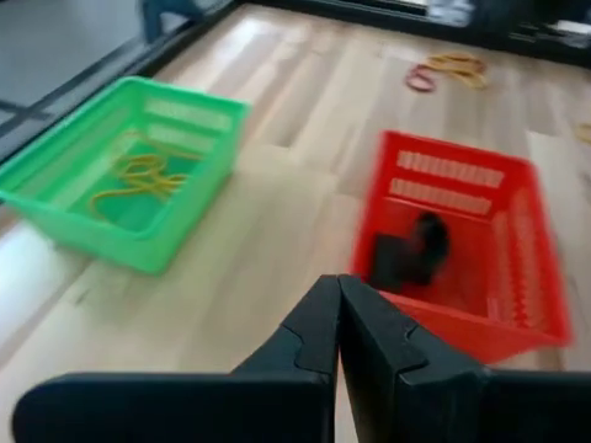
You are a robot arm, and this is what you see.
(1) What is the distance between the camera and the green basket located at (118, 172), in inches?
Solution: Around 12.7 inches.
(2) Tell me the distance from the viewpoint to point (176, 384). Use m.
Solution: Around 0.035 meters.
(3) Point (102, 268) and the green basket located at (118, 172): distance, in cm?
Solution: Around 9.0 centimeters.
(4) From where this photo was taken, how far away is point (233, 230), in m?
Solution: Around 0.299 meters.
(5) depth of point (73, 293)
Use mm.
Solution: Around 254 millimeters.
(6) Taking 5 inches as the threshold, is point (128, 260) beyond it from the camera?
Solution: Yes.
